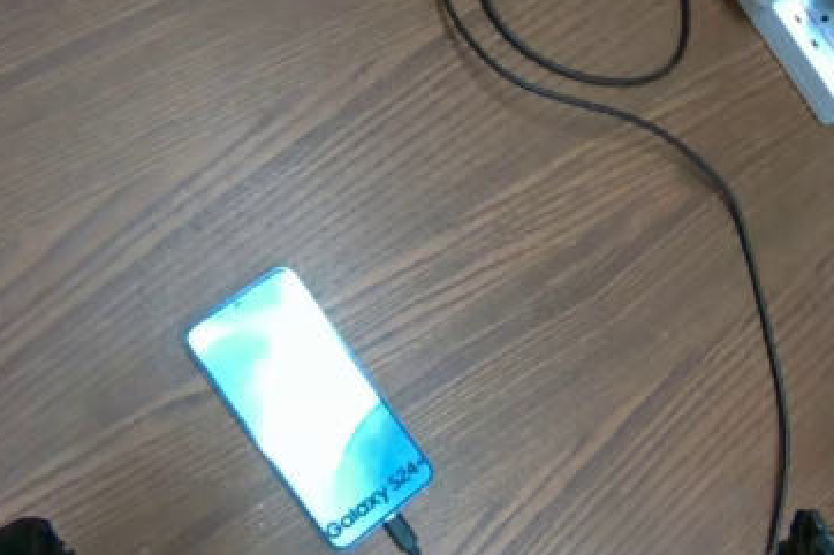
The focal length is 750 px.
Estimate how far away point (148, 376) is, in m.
0.430
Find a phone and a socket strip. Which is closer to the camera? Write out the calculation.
Phone: at (268, 348), depth ≈ 44.3 cm
Socket strip: at (809, 31), depth ≈ 55.9 cm
Compare the depths: 44.3 < 55.9
Answer: phone
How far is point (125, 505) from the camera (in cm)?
41.6
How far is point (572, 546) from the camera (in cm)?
47.6
